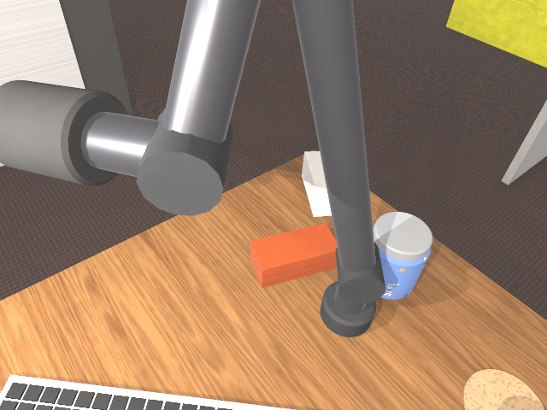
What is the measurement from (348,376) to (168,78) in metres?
2.157

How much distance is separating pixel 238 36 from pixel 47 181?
67.85 inches

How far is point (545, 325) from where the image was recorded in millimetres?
568

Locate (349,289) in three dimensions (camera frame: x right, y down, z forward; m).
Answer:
(0.086, 0.095, 0.475)

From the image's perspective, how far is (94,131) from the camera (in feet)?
0.906

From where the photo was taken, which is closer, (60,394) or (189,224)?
(60,394)

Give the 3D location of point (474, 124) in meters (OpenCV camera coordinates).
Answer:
(1.022, -0.410, 2.153)

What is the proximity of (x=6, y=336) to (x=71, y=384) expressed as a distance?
12.3cm

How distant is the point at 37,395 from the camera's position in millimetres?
458

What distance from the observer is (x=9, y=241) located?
1.486 metres

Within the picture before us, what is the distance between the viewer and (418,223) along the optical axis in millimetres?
551

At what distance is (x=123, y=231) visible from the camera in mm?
1540

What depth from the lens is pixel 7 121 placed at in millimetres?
283

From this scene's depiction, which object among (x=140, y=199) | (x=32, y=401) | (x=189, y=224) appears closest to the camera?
(x=32, y=401)

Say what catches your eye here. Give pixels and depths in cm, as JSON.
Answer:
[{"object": "jar", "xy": [402, 251], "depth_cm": 51.6}]

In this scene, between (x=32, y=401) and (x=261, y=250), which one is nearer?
(x=32, y=401)

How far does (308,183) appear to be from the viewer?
0.708m

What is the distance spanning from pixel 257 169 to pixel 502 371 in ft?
4.589
